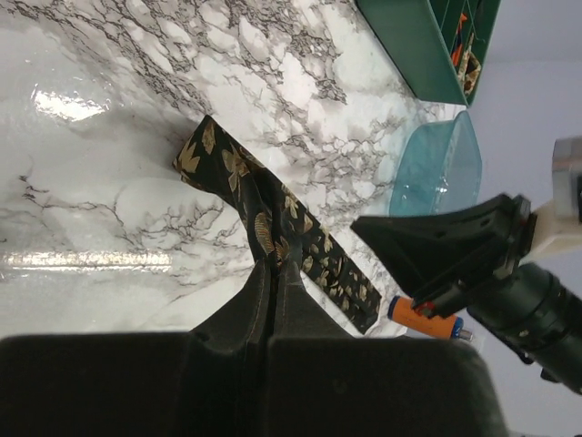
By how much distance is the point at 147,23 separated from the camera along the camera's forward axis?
22.2cm

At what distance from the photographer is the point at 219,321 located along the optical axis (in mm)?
83

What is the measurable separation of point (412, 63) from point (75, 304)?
1.569 ft

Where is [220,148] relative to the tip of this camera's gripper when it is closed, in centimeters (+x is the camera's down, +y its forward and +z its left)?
(-6.3, 6.4, 3.7)

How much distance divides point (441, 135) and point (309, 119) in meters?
0.28

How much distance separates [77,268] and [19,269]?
0.101 feet

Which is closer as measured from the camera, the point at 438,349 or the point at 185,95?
the point at 438,349

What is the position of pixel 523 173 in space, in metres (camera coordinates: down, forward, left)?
(-0.118, 0.844, -0.550)

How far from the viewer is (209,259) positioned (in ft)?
1.02

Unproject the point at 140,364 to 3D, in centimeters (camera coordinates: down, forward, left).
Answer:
(1.3, 3.2, 1.4)

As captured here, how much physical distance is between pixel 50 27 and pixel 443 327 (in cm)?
71.0

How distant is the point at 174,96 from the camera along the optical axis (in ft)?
0.82

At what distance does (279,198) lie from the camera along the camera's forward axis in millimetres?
172

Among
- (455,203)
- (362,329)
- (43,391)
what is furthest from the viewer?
(455,203)

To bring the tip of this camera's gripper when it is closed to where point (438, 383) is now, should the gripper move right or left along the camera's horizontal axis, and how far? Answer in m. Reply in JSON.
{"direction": "right", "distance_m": 0.019}

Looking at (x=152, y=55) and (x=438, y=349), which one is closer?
(x=438, y=349)

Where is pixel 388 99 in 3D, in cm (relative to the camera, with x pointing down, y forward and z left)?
(-18.0, 51.9, -13.9)

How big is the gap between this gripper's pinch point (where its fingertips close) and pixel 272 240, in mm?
14

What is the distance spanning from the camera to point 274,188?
0.567 ft

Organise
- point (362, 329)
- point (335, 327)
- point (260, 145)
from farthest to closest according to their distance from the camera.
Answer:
point (362, 329), point (260, 145), point (335, 327)

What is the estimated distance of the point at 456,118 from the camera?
1.775ft

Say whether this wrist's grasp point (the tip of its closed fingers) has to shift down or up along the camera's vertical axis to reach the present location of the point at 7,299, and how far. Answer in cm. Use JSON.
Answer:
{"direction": "down", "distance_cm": 2.4}

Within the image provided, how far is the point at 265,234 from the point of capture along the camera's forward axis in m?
0.16

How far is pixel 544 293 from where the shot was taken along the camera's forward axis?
0.797 ft

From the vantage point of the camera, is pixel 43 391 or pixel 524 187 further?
pixel 524 187

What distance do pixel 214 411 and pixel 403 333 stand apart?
91.6cm

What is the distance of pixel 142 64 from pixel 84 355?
0.24 meters
